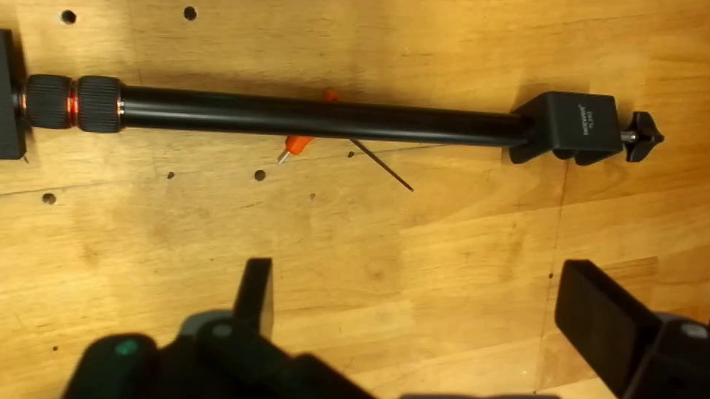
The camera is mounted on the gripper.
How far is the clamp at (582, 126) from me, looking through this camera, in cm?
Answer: 45.5
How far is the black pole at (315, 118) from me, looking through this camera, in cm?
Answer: 38.8
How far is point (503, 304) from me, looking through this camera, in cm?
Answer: 56.2
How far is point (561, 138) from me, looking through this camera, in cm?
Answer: 44.5
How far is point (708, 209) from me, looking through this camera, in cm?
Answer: 59.9
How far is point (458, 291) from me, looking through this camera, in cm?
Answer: 53.8
